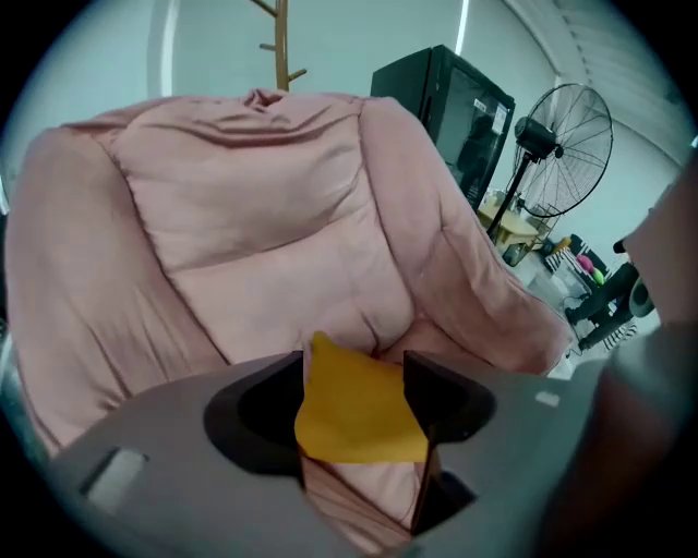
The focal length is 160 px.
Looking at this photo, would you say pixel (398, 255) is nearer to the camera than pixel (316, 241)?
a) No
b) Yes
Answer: a)
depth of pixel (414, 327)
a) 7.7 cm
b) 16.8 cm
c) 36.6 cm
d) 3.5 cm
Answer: c)
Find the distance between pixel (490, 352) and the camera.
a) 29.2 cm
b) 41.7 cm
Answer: a)
